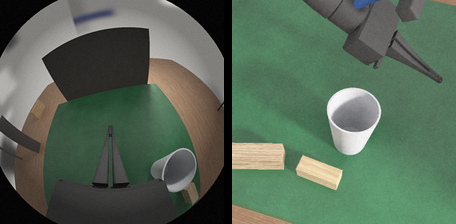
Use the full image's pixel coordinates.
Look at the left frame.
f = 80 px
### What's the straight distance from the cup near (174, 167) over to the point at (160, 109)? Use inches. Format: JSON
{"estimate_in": 8.9}

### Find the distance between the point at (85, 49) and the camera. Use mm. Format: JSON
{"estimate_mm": 299}

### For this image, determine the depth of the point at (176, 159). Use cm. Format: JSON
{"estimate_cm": 11.5}

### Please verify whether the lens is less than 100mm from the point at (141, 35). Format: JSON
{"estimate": false}

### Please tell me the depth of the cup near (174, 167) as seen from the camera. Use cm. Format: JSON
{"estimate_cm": 11.7}

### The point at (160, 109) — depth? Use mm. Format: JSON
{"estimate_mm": 275}

